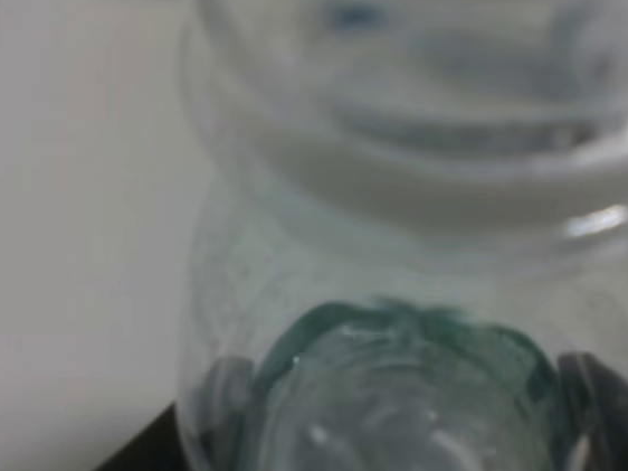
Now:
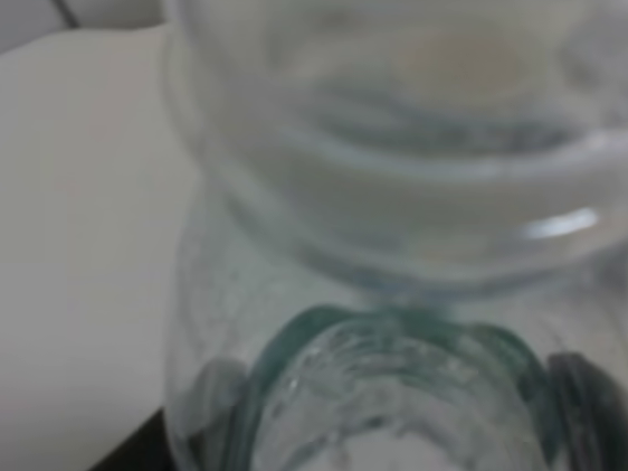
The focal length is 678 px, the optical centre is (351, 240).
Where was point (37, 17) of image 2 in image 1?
out of view
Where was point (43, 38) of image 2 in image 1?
out of view
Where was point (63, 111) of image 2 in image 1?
out of view
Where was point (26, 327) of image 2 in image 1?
out of view
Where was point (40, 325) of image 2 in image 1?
out of view
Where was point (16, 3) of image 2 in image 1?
out of view
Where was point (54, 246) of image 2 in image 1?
out of view
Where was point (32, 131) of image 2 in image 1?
out of view
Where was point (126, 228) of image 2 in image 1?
out of view
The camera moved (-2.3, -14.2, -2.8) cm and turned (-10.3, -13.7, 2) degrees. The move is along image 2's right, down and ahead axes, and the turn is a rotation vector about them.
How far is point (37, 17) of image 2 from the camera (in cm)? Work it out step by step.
Same point in image 1: out of view, so can't triangulate
Depth ≈ 33.0 cm
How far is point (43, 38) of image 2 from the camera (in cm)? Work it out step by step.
Same point in image 1: out of view, so can't triangulate
Depth ≈ 33.9 cm
